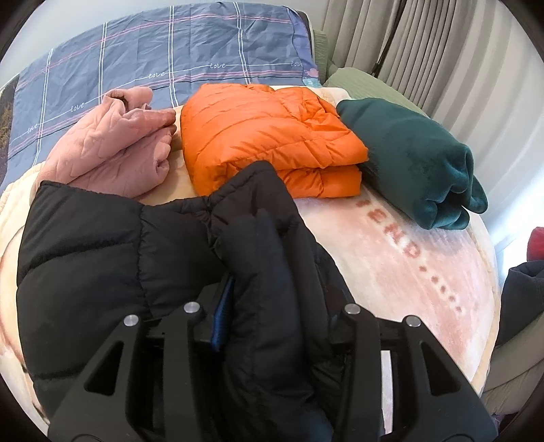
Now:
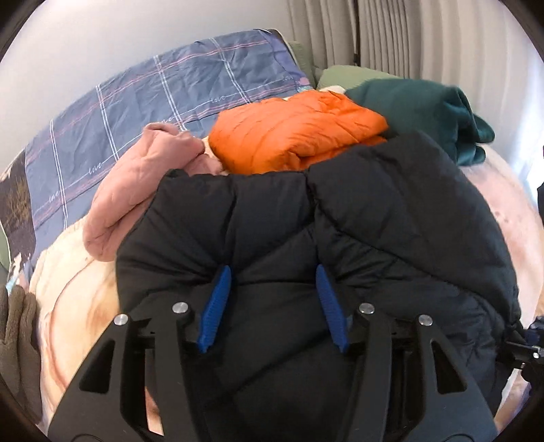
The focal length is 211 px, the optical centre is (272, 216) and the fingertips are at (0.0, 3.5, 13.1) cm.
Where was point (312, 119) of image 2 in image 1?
[275, 128]
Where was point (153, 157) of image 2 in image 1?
[95, 136]
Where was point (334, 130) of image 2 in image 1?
[296, 149]
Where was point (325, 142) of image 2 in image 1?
[280, 161]
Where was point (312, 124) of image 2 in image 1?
[270, 135]
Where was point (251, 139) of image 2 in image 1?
[206, 131]
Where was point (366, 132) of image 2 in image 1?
[336, 160]
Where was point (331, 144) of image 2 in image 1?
[287, 164]
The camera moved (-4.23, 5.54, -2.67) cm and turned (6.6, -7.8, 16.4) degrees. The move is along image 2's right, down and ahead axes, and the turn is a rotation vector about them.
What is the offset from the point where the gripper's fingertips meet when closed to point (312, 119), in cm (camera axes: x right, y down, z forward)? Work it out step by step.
In image 1: (275, 128)
Lens distortion: too large to triangulate
Estimated depth ≈ 25.2 cm
Right of the camera ≈ 5.3 cm
Down from the camera ≈ -12.9 cm
Offset = (right, down, depth) - fingertips = (5.3, -12.9, 25.2) - (0.0, 3.5, 13.1) = (5.3, -16.4, 12.1) cm
Is that point where the fingertips would close? no
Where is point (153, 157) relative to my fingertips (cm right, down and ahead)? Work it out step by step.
In image 1: (95, 136)
Lens distortion: large, but it has little effect on this depth
With the camera's turn undone = (95, 136) rotated by (-6.6, 7.8, -16.4) degrees = (132, 211)
Parallax in y = 211 - 157 = 54 px
Pixels from centre = 211 - 216 = -5 px
Depth = (focal length * move down - pixels from centre * move ahead) / parallax = (211 * 5.54 - (-5) * (-2.67)) / 54 = (1168.94 - 13.35) / 54 = 1155.59 / 54 = 21.4 cm
Right of the camera ≈ -14.0 cm
Down from the camera ≈ -7.0 cm
Offset = (right, down, depth) - fingertips = (-14.0, -7.0, 21.4) - (0.0, 3.5, 13.1) = (-14.0, -10.5, 8.3) cm
Is that point where the fingertips would close? no
